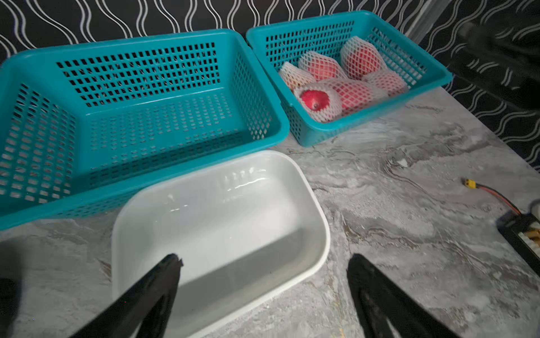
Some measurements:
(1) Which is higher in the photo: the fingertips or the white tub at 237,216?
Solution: In the photo, the white tub at 237,216 appears higher than the fingertips.
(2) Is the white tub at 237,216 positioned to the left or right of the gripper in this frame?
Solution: Left, judging by the image.
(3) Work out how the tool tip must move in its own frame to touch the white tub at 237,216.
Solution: Go 2 in left, 5 in down and 7 in forward.
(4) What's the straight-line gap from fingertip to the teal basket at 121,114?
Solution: The gap is 16 in.
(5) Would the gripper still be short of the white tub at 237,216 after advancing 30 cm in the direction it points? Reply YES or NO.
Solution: NO
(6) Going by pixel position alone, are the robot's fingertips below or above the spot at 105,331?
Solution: The robot's fingertips appear above the spot at 105,331 in the image.
